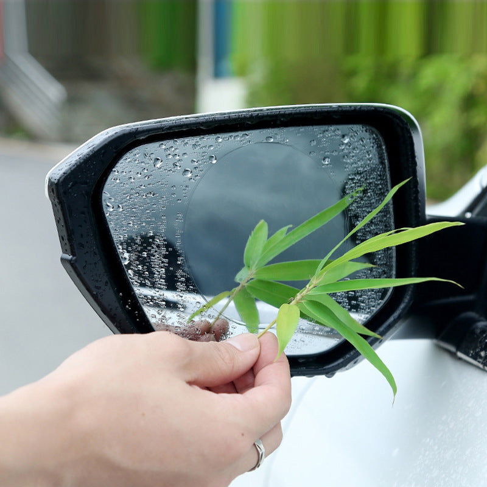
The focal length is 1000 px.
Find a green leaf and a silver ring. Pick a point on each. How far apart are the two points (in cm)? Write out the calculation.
Green leaf: at (372, 283), depth ≈ 56.4 cm
Silver ring: at (260, 454), depth ≈ 53.4 cm
Offset across the image ≈ 11.0 cm
Depth offset = 56.4 − 53.4 = 3.0 cm
Distance = √(offset across the image² + depth offset²) = √(11.0² + 3.0²) = 11.4 cm
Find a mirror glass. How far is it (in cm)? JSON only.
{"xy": [224, 205], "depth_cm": 62.6}
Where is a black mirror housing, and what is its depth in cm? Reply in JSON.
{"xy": [117, 140], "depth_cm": 55.5}
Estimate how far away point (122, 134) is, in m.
0.555
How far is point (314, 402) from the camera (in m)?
0.752
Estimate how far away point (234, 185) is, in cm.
62.5
